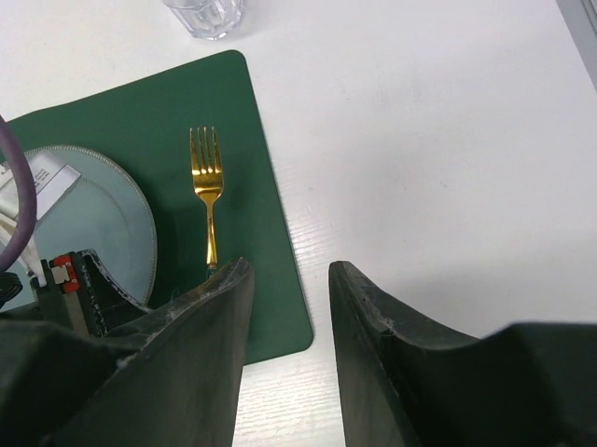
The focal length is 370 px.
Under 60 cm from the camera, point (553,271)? yes
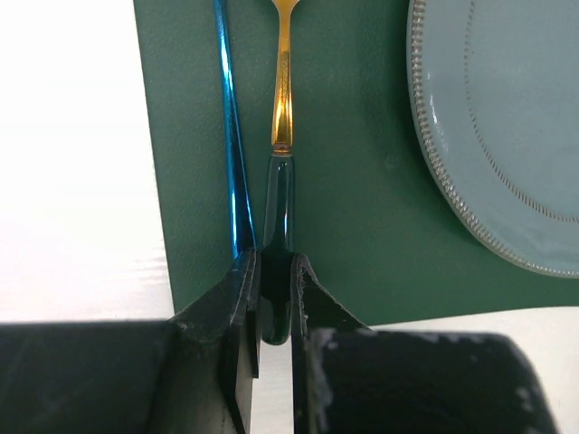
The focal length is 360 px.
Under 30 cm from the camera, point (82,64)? yes
